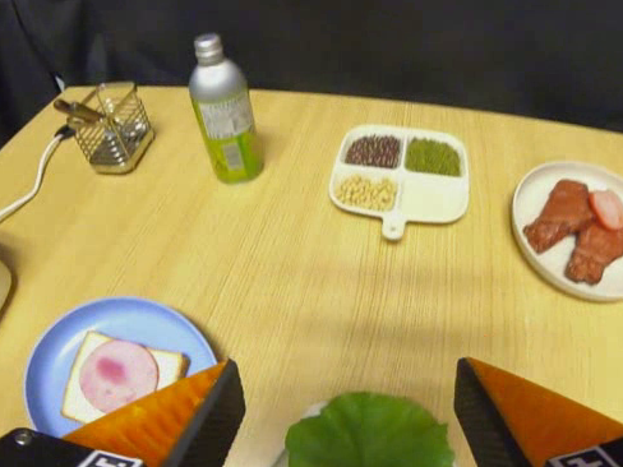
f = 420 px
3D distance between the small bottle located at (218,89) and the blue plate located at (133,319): 0.275 m
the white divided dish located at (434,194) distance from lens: 0.472 m
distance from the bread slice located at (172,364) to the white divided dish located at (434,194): 0.340 m
